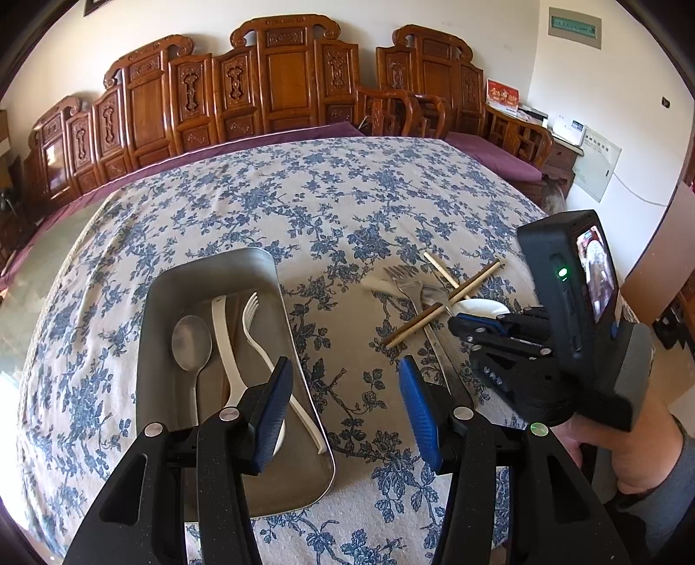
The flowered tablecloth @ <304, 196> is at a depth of 399 mm.
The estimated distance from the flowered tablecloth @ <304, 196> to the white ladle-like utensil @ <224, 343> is 283 mm.
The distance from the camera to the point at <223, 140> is 1012 mm.
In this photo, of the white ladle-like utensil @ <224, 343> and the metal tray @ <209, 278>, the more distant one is the metal tray.
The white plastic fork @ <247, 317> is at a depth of 223 mm.
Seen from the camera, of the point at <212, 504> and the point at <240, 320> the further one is the point at <240, 320>.
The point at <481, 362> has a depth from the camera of 150 mm.
